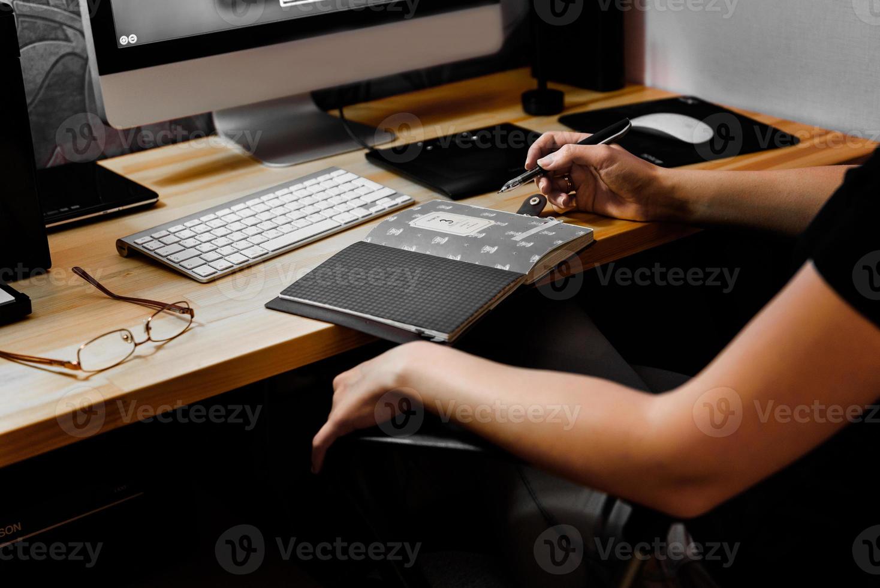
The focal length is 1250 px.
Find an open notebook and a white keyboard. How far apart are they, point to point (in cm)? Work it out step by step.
Open notebook: at (433, 271), depth ≈ 101.4 cm
White keyboard: at (264, 222), depth ≈ 110.4 cm
Offset across the image ≈ 15.6 cm
Depth offset = 110.4 - 101.4 = 9.0 cm
Distance = sqrt(offset across the image^2 + depth offset^2) = sqrt(15.6^2 + 9.0^2) = 18.0 cm
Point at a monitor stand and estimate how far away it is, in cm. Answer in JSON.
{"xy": [292, 131], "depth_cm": 136.0}
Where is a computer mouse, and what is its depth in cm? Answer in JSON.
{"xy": [674, 126], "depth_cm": 126.6}
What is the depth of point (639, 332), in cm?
141.8
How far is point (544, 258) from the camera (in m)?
1.017
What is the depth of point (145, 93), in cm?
120.1
